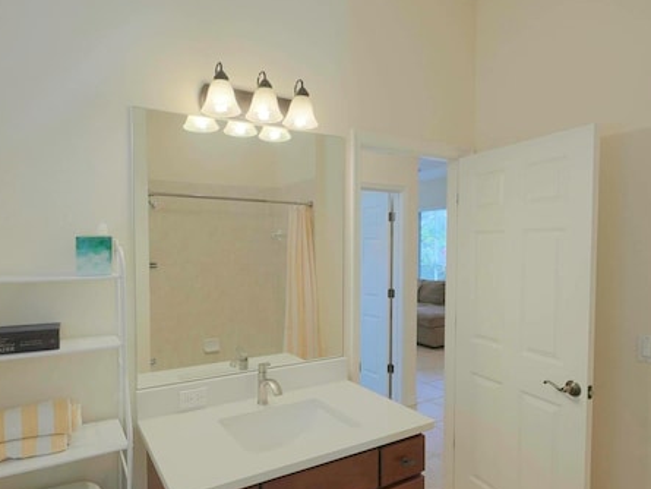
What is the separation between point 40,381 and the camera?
4.22 ft

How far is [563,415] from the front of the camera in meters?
1.92

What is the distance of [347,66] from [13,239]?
5.25 ft

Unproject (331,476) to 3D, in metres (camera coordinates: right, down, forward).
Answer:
(0.01, 0.74, 1.29)

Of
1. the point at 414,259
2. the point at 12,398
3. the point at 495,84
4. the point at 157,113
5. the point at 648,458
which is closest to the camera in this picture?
the point at 12,398

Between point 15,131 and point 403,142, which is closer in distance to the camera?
point 15,131

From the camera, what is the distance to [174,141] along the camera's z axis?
1.58m

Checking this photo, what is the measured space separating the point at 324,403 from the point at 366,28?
5.82 ft

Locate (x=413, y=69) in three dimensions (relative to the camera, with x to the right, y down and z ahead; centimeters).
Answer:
(45, -92, 230)

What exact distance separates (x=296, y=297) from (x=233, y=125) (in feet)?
2.68

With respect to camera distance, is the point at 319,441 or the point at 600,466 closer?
the point at 319,441

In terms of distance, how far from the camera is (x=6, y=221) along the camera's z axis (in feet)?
4.09

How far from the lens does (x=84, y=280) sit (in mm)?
1291

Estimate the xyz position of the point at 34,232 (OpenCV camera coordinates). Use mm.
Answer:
(-973, -41, 1286)

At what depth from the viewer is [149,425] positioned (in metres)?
1.41

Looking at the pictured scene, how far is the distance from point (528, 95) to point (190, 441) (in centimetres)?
230

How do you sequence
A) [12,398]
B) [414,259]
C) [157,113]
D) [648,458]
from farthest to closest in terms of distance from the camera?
[414,259], [648,458], [157,113], [12,398]

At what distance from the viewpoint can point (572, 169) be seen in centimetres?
192

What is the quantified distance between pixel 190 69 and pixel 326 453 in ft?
4.85

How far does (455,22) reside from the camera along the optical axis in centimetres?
250

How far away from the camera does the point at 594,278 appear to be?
1.84 meters

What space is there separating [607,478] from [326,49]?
7.74 ft

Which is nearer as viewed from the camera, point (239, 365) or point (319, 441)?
point (319, 441)
